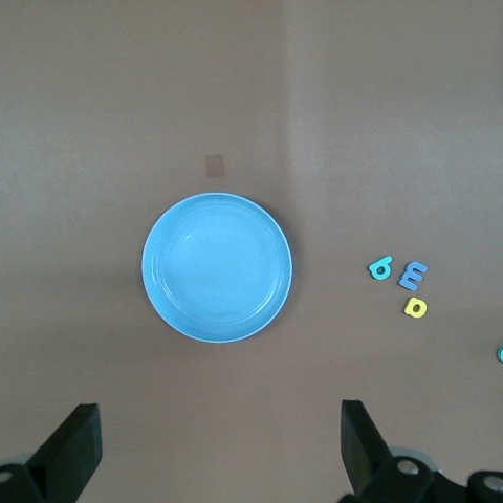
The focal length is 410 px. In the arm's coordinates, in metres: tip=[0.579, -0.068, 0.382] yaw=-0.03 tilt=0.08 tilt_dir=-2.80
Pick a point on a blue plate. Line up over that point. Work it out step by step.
Blue plate: at (217, 268)
Spot straight below the gripper: (263, 268)
Offset right in the image: about -0.063 m
Offset up in the image: about 0.000 m
Image right, in the arm's axes = (cos(yaw), sin(yaw)) = (cos(-0.03), sin(-0.03)) = (1.000, -0.030)
Image up, in the arm's axes = (-sin(yaw), cos(yaw)) = (0.030, 1.000)
Move = offset right * image right + offset up * image up = -0.063 * (1.000, -0.030) + 0.000 * (0.030, 1.000) = (-0.063, 0.002) m
New position = tip + move = (0.579, -0.068) + (-0.063, 0.002) = (0.516, -0.066) m
Distance to move = sqrt((-0.063)^2 + 0.002^2) = 0.063 m
Lined up already (within 0.02 m)? 0.063 >= 0.02, so no
